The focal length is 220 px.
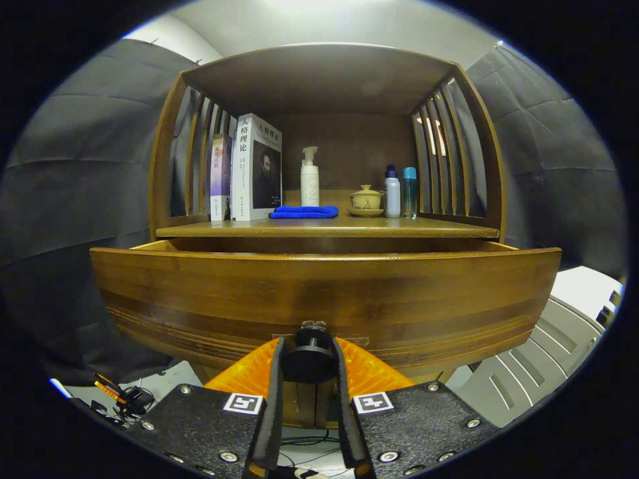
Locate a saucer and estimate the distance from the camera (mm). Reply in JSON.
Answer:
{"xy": [366, 213], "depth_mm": 488}

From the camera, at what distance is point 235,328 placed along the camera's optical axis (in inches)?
6.72

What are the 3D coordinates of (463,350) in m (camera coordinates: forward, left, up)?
(0.168, -0.160, -0.136)

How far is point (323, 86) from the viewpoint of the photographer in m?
0.41

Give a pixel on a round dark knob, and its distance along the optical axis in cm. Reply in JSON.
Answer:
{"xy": [309, 359], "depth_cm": 11.3}

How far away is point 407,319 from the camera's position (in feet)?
0.53

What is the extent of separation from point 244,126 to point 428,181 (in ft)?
1.56

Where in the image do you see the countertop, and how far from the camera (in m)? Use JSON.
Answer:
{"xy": [328, 228], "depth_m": 0.269}

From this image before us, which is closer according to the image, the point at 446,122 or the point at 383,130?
the point at 446,122

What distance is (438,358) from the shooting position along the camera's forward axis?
0.557 feet

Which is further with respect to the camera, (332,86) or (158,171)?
(332,86)

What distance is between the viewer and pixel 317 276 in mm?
158

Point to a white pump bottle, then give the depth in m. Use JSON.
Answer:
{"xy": [310, 179], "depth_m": 0.505}

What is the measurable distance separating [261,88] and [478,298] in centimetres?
61.0

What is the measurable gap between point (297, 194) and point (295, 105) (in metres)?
0.31

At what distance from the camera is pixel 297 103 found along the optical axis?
500 millimetres

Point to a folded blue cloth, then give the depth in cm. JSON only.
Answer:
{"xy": [303, 211], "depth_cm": 46.9}

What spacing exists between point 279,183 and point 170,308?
0.45 m

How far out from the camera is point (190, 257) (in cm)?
16.2

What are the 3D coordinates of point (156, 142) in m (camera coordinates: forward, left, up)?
(0.249, 0.263, 0.189)

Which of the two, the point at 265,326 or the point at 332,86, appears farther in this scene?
the point at 332,86

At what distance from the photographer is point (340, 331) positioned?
16.3 cm
